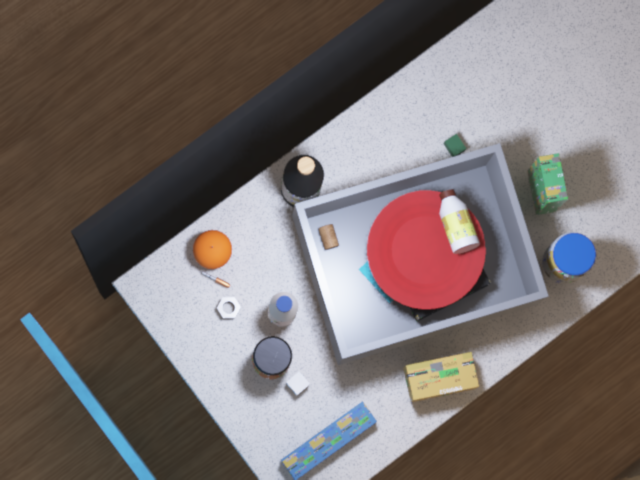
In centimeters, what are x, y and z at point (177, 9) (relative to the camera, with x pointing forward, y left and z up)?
(568.5, 33.0, 53.3)

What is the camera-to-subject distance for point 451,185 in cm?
474.2

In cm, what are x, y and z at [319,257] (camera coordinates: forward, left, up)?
(471.4, 0.1, -3.4)

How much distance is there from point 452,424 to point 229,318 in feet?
3.45

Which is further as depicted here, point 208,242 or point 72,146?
point 72,146

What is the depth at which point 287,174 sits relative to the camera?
14.862 feet

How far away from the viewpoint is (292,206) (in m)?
4.72

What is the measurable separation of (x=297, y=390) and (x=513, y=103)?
70.1cm

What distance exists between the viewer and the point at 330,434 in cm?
464.1

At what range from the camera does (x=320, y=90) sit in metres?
4.91

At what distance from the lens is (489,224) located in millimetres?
4736

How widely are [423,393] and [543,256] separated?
36.2cm

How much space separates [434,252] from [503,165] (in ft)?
0.69

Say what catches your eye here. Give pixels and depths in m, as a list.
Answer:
- block (454, 145): 4.721 m
- plate (421, 253): 4.630 m

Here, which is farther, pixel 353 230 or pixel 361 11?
pixel 361 11

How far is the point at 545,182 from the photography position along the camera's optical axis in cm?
457.3

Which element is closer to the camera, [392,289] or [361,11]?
[392,289]

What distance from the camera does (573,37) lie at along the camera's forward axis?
15.720ft
